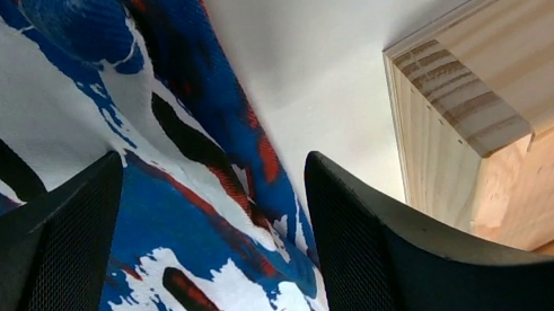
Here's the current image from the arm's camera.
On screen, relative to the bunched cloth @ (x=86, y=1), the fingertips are lower.
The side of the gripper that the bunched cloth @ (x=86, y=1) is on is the left.
